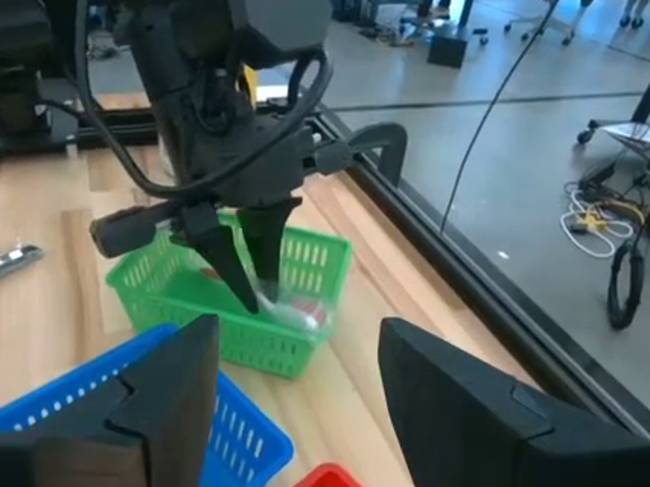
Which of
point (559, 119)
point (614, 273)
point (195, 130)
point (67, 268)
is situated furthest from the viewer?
point (559, 119)

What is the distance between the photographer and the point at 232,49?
25.6 cm

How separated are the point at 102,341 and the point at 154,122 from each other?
356 millimetres

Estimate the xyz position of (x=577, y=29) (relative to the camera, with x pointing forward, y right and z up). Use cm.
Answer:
(526.8, 248.6, 212.8)

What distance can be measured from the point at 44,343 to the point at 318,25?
27.9cm

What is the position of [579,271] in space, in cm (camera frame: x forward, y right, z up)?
(196.0, 93.3, -10.6)

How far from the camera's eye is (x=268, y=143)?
0.889 ft

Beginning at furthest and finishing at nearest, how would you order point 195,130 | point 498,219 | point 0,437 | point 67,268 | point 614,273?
point 498,219, point 614,273, point 67,268, point 195,130, point 0,437

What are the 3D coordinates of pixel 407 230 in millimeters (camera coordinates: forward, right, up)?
(503, 79, 13)

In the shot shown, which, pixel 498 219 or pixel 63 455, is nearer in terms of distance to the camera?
pixel 63 455

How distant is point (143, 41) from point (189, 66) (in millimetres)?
34

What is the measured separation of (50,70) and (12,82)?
57mm

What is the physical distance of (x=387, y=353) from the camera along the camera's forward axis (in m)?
0.10

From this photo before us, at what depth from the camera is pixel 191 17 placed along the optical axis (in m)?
0.26

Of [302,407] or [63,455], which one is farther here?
[302,407]

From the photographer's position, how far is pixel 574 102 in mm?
3564

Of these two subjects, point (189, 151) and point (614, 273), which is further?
point (614, 273)

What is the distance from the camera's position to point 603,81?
159.61 inches

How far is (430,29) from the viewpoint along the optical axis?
4.22 metres

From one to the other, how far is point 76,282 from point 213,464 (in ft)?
0.66

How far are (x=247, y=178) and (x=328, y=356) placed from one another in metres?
0.15

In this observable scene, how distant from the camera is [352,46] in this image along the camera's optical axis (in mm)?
4097

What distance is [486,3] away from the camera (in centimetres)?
511.9
